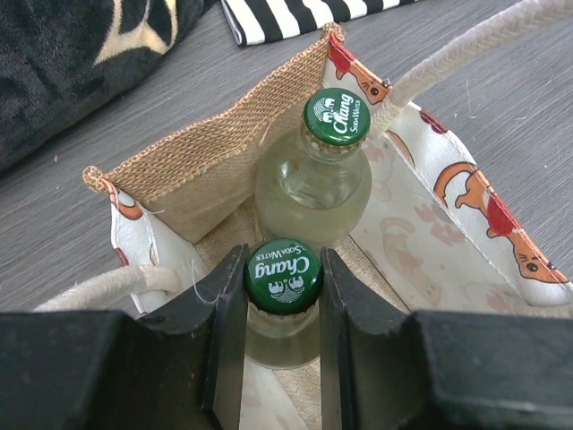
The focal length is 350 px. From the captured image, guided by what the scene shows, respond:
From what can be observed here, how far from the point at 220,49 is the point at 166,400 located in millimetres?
369

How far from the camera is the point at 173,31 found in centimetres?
30.3

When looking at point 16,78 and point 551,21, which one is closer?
point 551,21

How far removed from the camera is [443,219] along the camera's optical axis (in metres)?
0.179

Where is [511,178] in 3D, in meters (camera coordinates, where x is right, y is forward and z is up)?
(0.209, 0.323, 0.035)

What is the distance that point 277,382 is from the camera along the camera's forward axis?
0.243 m

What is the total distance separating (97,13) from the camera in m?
0.219

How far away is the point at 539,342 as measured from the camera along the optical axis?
1.33 inches

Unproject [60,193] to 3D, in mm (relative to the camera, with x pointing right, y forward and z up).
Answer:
(-192, 295, 20)

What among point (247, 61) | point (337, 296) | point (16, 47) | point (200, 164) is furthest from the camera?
point (247, 61)

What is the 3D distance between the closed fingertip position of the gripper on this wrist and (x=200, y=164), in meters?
0.058

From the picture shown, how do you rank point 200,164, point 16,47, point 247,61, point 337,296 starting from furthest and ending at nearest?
point 247,61 → point 16,47 → point 200,164 → point 337,296

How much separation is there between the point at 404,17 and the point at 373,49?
0.189 feet

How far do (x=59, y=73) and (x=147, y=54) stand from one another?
86 mm

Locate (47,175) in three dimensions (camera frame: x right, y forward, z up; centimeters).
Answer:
(-20.6, 29.9, 3.6)

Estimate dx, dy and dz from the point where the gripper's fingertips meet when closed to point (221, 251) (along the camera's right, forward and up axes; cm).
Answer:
(-5.1, 13.8, -1.1)

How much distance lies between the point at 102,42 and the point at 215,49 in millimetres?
134

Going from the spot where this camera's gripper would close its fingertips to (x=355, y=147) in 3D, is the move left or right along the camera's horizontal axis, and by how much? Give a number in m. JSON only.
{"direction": "right", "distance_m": 0.029}

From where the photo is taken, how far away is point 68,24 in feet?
0.678

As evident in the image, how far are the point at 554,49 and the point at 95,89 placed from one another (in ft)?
1.473

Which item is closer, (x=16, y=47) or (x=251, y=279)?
(x=251, y=279)

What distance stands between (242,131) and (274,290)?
0.303 feet

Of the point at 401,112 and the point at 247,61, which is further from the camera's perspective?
the point at 247,61

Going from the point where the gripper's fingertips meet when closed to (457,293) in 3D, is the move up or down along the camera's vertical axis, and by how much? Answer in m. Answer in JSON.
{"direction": "down", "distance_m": 0.027}

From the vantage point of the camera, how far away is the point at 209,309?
8.3cm

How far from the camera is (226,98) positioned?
0.330 meters

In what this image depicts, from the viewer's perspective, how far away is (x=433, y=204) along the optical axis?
18.1cm
